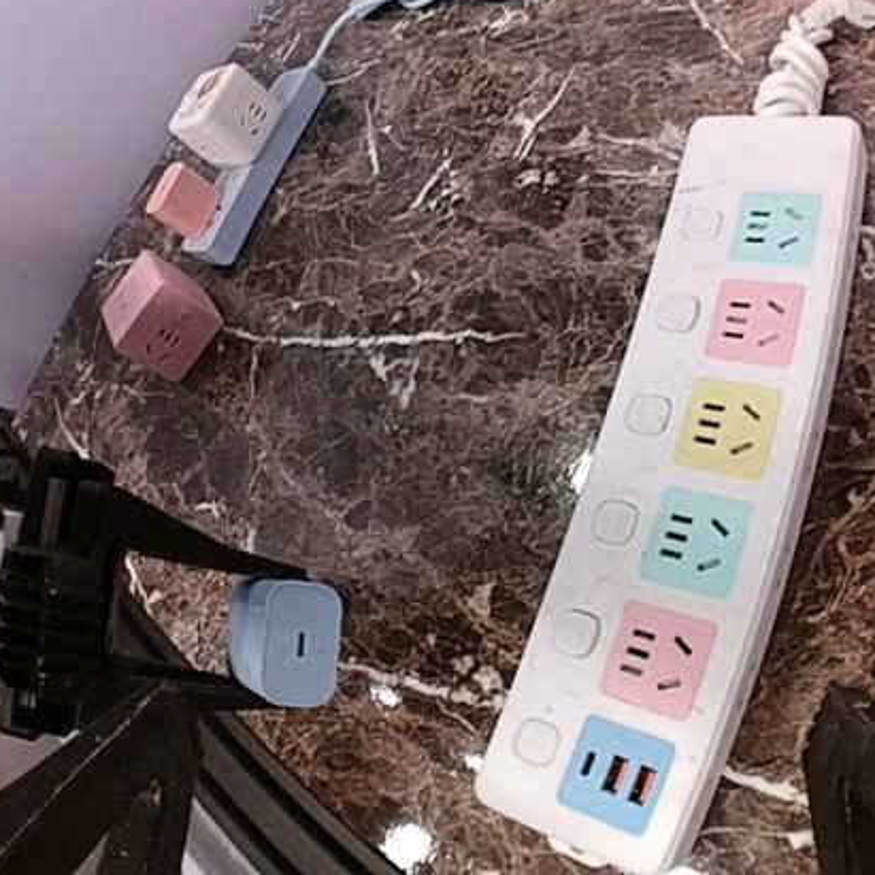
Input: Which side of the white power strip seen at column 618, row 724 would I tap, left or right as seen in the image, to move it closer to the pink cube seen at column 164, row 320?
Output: Right
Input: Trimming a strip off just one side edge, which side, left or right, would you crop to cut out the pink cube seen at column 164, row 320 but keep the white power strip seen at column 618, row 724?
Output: Left
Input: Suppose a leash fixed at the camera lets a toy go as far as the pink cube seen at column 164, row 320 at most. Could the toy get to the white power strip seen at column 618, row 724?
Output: Yes
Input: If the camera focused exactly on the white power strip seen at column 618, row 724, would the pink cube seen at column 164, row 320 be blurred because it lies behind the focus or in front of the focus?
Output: Behind the focus
